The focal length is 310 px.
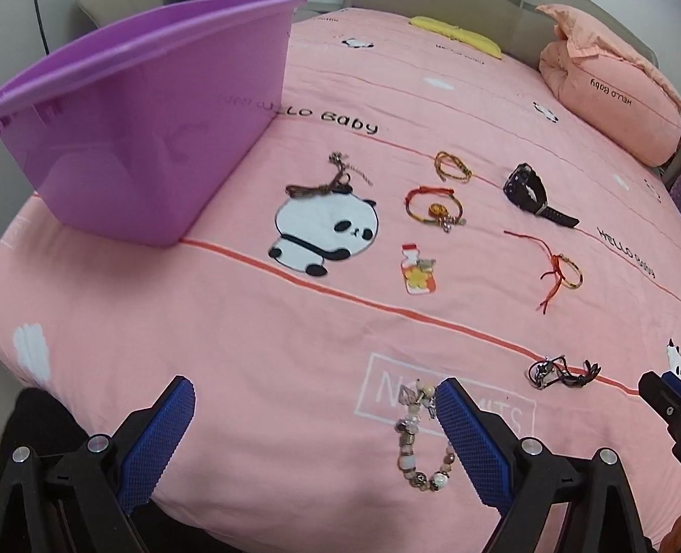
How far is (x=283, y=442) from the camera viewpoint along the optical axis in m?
0.18

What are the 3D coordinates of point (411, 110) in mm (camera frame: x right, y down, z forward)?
(124, -278, 461)

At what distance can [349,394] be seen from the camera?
199 mm

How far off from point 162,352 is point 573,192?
0.63 m

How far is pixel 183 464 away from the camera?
6.17 inches

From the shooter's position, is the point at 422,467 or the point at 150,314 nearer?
the point at 422,467

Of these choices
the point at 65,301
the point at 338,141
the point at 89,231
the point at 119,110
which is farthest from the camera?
the point at 338,141

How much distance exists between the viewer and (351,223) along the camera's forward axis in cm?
28.5

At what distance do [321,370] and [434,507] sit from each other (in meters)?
0.13

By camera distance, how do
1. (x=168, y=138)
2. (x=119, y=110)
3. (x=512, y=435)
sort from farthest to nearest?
1. (x=168, y=138)
2. (x=119, y=110)
3. (x=512, y=435)

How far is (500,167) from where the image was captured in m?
0.41

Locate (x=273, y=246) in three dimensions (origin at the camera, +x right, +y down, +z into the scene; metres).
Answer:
(-0.057, -0.026, 0.259)

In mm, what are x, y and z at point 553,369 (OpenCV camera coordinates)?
(196, 81, 226)

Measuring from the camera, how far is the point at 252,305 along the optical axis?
22.6 centimetres

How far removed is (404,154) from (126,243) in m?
0.34

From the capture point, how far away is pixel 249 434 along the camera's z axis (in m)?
0.17

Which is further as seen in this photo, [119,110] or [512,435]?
[119,110]

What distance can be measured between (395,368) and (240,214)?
0.631ft

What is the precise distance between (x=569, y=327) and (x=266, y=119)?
0.43 meters

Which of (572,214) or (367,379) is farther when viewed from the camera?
(572,214)

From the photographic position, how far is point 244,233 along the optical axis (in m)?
0.26

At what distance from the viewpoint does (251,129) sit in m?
0.32

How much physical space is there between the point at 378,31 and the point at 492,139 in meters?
0.79
